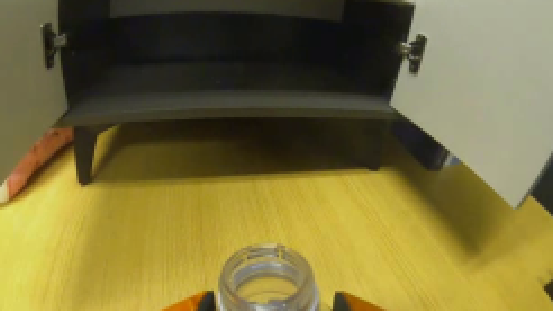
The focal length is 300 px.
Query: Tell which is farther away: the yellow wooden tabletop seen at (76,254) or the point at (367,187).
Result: the point at (367,187)
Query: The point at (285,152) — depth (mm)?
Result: 469 millimetres
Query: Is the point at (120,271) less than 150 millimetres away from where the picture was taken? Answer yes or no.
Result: no
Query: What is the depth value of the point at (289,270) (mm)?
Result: 99 millimetres
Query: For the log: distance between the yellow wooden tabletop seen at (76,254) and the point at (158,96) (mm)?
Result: 239 millimetres
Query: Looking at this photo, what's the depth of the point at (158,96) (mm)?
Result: 341 millimetres
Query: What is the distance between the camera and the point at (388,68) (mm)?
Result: 399 millimetres
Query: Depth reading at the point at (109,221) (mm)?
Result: 309 millimetres
